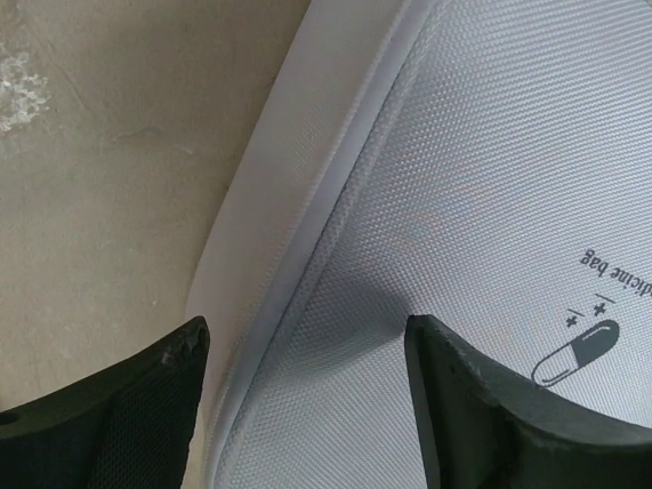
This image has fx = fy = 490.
Which one's nearer, the spot at pixel column 231, row 318 or the spot at pixel column 484, row 448? From the camera's viewpoint, the closer of the spot at pixel column 231, row 318 and the spot at pixel column 484, row 448 is the spot at pixel column 484, row 448.
In the actual world, the spot at pixel column 484, row 448 is how far from the spot at pixel column 485, row 96? (in millimetres) The 3D distance between the spot at pixel column 484, row 448 and the spot at pixel column 485, row 96 comes to 94 mm.
Kindly provide the distance between the spot at pixel column 231, row 318 and the spot at pixel column 39, row 382. (in millimetres) Measured in 3D, the distance from the spot at pixel column 231, row 318 to the spot at pixel column 39, row 382 is 126 mm.
distance camera the spot at pixel column 485, row 96
(in millimetres) The distance between the lens and the spot at pixel column 485, row 96 is 135 mm.
What depth does the camera see the spot at pixel column 39, row 382 at? (in millimetres) Seen from the camera, the spot at pixel column 39, row 382 lies at a depth of 219 mm.
distance from the spot at pixel column 351, row 375 to the spot at pixel column 530, row 262? (in millimetres) As the crow flies, the spot at pixel column 351, row 375 to the spot at pixel column 530, row 262 is 71 mm.
